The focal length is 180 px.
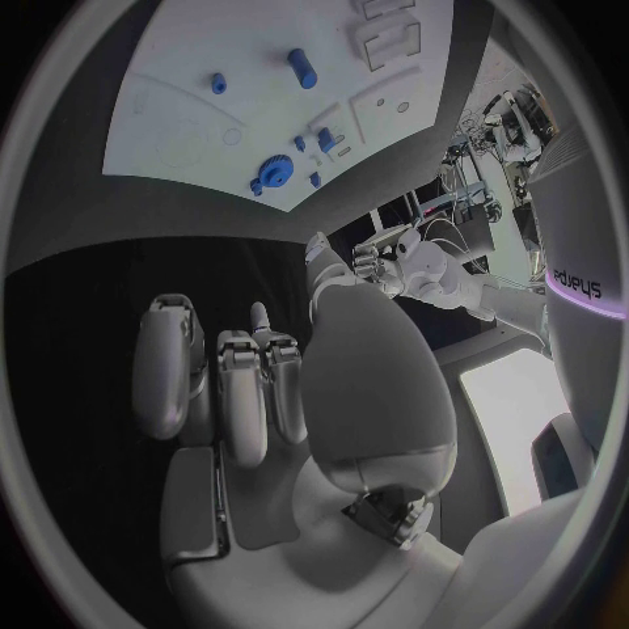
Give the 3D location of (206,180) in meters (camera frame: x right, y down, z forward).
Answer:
(-0.153, -0.159, 0.205)

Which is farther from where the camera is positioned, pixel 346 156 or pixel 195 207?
pixel 346 156

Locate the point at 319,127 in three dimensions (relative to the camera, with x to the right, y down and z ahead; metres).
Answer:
(0.013, -0.213, 0.197)

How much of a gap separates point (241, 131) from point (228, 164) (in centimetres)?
5.1

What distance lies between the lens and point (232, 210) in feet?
1.03

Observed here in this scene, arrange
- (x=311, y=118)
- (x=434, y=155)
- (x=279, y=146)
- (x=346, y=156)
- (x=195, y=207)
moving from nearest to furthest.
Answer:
1. (x=311, y=118)
2. (x=279, y=146)
3. (x=195, y=207)
4. (x=346, y=156)
5. (x=434, y=155)

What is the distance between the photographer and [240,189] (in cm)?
26.4

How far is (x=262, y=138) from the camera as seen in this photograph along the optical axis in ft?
0.62

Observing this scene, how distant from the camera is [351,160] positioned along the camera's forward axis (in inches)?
12.03

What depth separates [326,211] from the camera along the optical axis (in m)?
0.53

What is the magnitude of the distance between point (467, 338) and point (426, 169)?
287.4 centimetres

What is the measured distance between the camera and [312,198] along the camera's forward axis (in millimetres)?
415

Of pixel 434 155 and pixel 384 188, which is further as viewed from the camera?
pixel 384 188

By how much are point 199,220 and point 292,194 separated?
20.2 cm

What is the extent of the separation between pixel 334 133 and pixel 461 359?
294.7cm

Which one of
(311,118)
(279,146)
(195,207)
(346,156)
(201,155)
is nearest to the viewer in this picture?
(201,155)

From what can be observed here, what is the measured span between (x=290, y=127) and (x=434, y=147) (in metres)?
0.40

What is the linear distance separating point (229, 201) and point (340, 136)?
0.21 meters

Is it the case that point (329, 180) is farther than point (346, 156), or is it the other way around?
point (329, 180)

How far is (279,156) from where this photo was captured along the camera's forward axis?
0.23m

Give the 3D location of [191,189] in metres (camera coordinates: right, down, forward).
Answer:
(-0.182, -0.154, 0.208)

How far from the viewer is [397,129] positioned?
0.23m

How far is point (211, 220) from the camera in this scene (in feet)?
1.01
